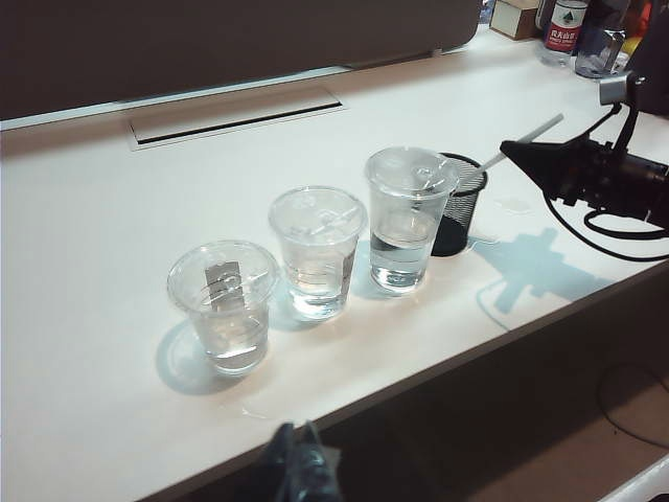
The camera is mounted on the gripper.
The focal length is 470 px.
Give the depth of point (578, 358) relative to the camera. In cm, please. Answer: 137.3 cm
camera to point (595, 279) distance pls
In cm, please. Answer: 58.0 cm
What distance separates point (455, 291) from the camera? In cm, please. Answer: 55.8 cm
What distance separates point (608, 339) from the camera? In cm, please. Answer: 142.6 cm
